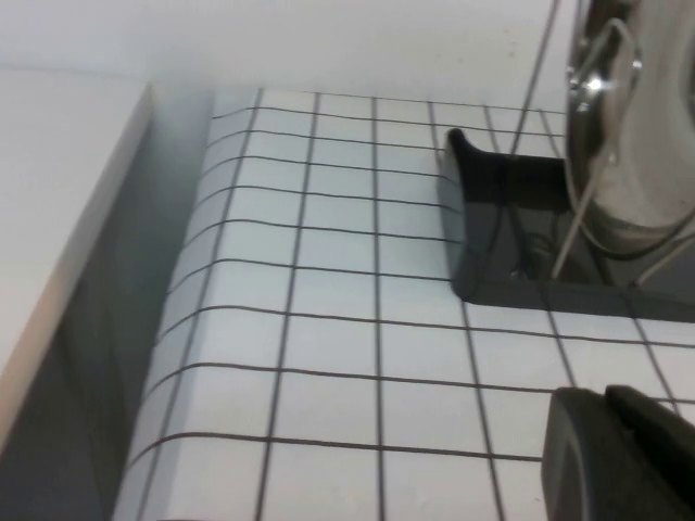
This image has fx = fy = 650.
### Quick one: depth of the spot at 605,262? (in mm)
Depth: 439 mm.

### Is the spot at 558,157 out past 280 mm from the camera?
Yes

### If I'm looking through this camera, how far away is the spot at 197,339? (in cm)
Roughly 35.5 cm.

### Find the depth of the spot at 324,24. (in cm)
The depth is 56.1 cm.

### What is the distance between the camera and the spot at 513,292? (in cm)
The spot at 513,292 sits about 37.7 cm away.

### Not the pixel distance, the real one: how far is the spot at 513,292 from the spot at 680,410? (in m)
They're about 0.103 m apart.

